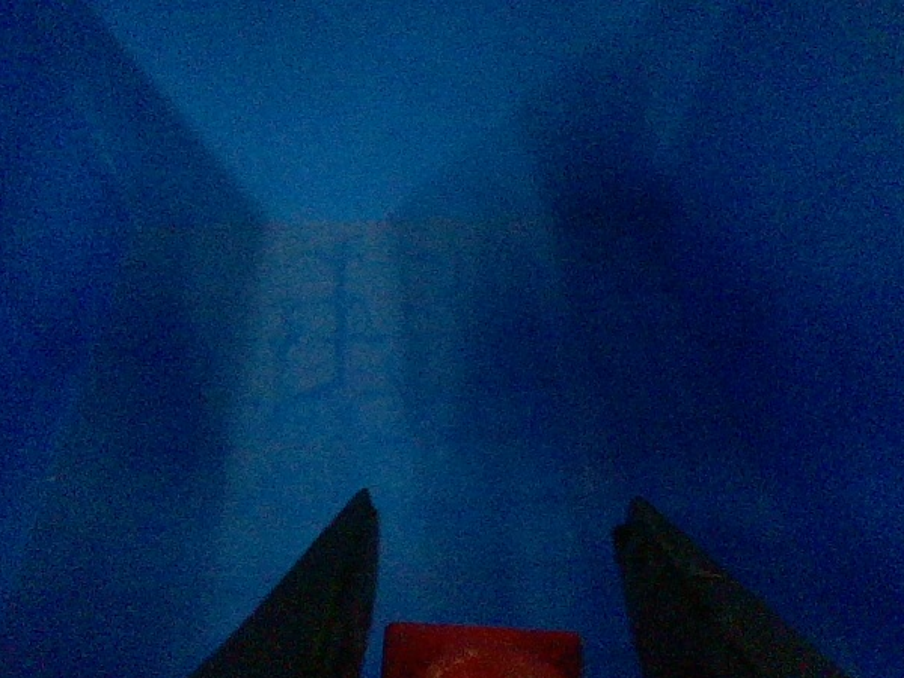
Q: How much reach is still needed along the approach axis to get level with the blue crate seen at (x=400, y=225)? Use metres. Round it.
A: The blue crate seen at (x=400, y=225) is 0.28 m ahead.
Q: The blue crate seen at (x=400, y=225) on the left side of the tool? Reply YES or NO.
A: YES
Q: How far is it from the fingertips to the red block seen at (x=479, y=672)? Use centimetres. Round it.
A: The fingertips are 3 cm from the red block seen at (x=479, y=672).
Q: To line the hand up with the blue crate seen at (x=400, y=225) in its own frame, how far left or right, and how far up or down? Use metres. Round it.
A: Aligning the claw with the blue crate seen at (x=400, y=225) in the gripper frame takes 0.04 m to the left and 0.03 m down.
